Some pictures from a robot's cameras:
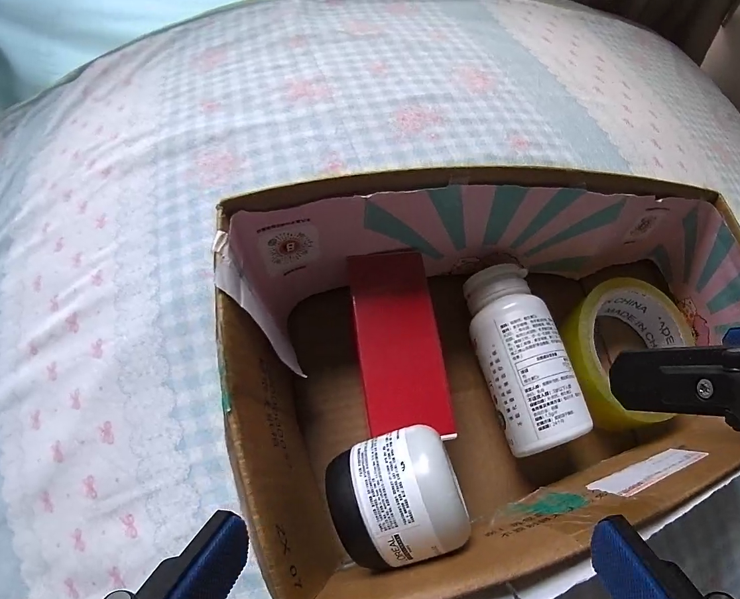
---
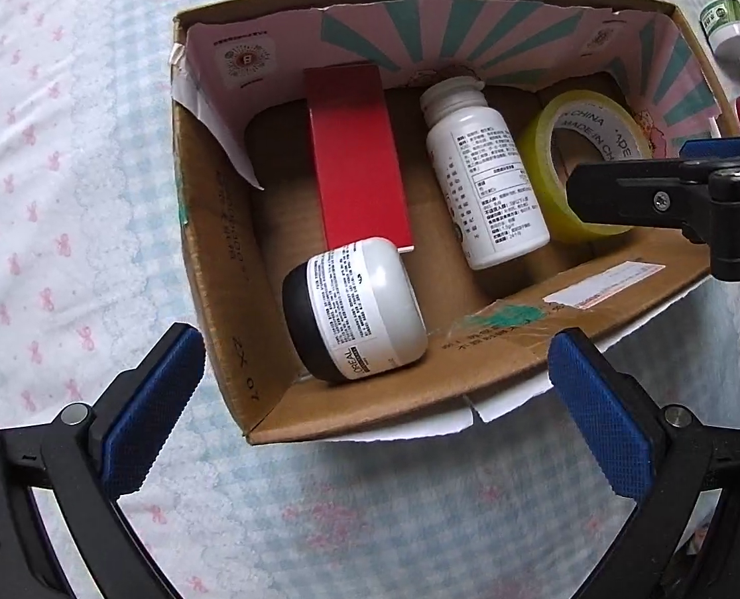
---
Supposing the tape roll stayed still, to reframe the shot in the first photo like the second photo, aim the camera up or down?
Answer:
Down
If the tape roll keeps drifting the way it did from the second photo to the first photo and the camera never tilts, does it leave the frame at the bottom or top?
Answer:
Bottom
